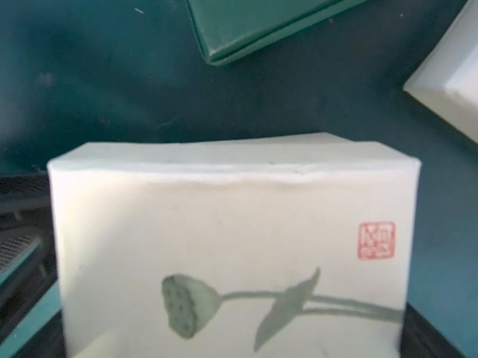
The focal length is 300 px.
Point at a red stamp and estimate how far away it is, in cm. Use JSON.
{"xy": [375, 247], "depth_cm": 7.2}
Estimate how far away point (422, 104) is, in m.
0.117
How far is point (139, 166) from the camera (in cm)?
7.1
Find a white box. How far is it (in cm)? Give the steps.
Pixel: (255, 217)
Opposite edges: (58, 273), (407, 273)
Size in pixels = 407 − 58 = 349 px
Actual size ≈ 8.6 cm
Depth = focal length × actual size / size in pixels = 300 × 8.6 / 349 = 7.4 cm
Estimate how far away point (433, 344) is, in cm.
6.8
